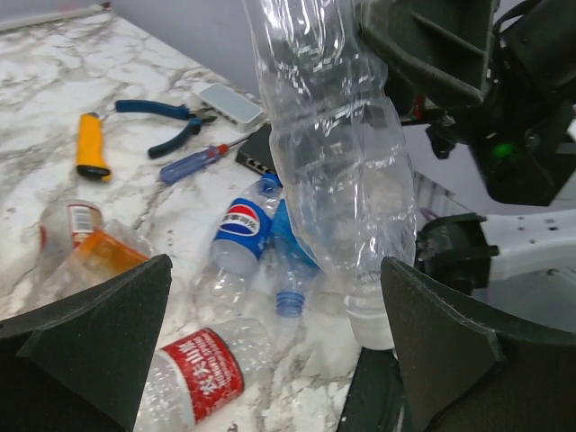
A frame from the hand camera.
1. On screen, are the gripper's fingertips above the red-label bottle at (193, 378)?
Yes.
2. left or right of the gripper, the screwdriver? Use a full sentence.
To reach the screwdriver, the hand has to go left.
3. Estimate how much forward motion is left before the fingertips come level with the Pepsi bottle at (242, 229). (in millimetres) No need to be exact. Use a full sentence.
Along the tool axis, the Pepsi bottle at (242, 229) sits beyond the tool tip by 170mm.
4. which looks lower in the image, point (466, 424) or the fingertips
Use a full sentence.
In the image, point (466, 424) appears lower than the fingertips.
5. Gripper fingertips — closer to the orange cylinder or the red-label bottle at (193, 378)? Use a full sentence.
Given the orange cylinder and the red-label bottle at (193, 378), the closer one to the gripper is the red-label bottle.
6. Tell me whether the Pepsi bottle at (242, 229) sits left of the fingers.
yes
